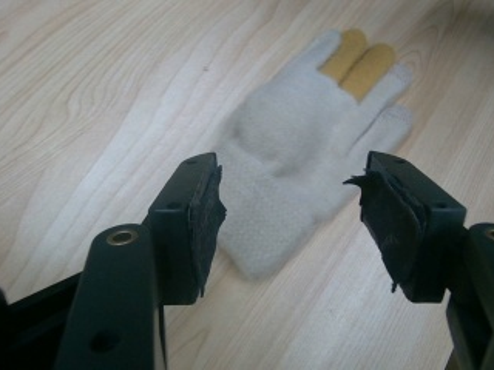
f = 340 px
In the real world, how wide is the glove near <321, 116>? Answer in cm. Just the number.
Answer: 9.1
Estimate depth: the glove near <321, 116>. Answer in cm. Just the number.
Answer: 21.4
